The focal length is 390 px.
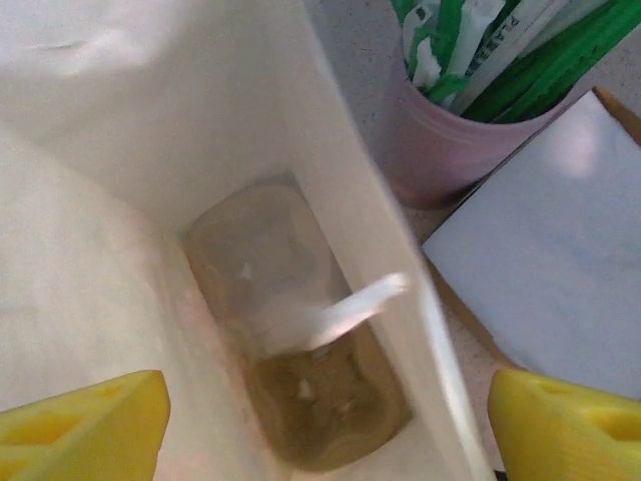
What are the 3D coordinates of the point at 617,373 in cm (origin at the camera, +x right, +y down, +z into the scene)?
(23.3, 10.2, 30.6)

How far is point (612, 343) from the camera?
0.310m

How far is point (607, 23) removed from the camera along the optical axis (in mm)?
177

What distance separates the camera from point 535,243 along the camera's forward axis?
1.071 feet

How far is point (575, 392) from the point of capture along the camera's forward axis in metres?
0.076

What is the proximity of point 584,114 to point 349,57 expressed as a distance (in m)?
0.219

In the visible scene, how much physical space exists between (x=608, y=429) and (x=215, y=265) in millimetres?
288

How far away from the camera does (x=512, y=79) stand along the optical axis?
236mm

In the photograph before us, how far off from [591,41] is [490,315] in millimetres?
202

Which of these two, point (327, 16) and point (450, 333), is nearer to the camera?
point (450, 333)

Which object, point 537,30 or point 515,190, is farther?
point 515,190

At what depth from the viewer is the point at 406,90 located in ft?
0.740

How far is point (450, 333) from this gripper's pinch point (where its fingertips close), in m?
0.278

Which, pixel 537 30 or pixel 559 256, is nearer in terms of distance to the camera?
pixel 537 30

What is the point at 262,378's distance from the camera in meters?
0.302

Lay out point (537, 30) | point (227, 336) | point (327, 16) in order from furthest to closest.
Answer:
1. point (327, 16)
2. point (227, 336)
3. point (537, 30)

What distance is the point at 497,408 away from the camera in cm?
9.1

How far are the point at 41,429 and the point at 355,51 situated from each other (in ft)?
1.331

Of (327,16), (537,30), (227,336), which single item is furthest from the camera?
(327,16)

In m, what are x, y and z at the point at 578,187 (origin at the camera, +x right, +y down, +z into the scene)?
(0.218, -0.048, 0.330)

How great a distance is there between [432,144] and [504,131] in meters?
0.044

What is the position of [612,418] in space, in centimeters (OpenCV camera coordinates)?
(5.3, 3.2, 7.0)

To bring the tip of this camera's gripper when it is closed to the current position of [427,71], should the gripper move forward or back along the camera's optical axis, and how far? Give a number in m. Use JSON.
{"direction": "forward", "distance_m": 0.091}

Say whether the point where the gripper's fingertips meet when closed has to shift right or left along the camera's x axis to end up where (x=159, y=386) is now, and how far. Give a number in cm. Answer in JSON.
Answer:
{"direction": "left", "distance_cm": 3.9}

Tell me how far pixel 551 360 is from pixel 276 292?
8.88 inches

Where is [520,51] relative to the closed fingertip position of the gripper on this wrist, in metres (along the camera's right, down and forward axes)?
(0.108, -0.141, 0.121)

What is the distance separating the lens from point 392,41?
397 mm
